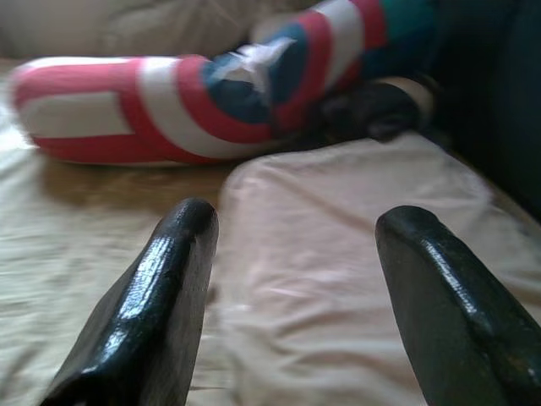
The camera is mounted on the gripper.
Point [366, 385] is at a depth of 28.0 centimeters.
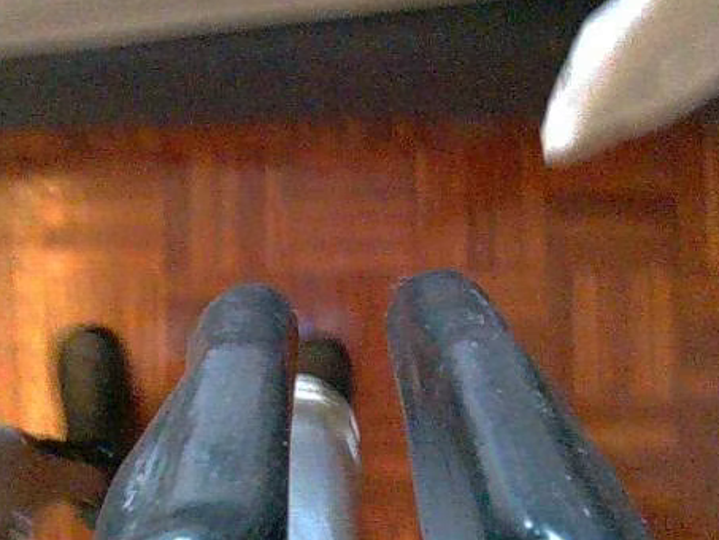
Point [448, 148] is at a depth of 66.3 centimeters.
